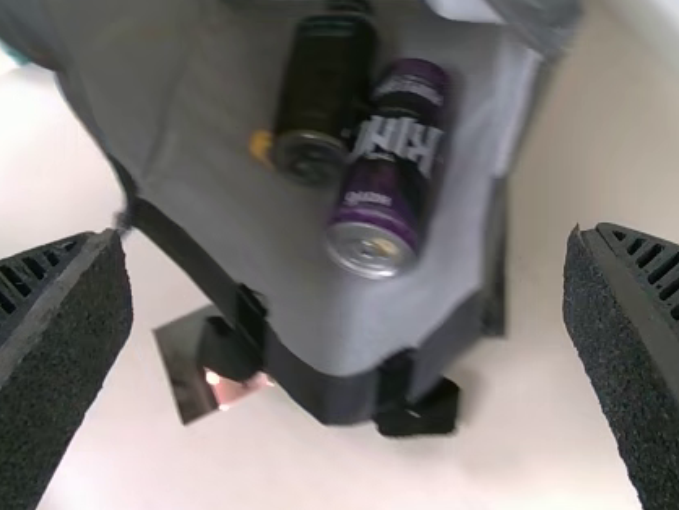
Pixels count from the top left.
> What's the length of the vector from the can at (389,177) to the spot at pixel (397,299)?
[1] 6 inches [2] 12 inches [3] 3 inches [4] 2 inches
[3]
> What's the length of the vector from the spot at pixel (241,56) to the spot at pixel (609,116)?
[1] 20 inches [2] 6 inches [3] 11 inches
[3]
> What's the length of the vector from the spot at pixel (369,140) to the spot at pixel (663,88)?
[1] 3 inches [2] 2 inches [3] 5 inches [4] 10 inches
[4]
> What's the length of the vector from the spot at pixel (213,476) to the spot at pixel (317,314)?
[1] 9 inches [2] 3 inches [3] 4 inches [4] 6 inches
[3]
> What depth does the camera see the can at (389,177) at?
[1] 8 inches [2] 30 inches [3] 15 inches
[3]
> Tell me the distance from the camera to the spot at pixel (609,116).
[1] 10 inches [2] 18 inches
[2]
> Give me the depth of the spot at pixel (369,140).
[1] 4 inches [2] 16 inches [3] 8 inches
[2]
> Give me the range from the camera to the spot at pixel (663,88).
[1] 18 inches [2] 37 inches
[1]
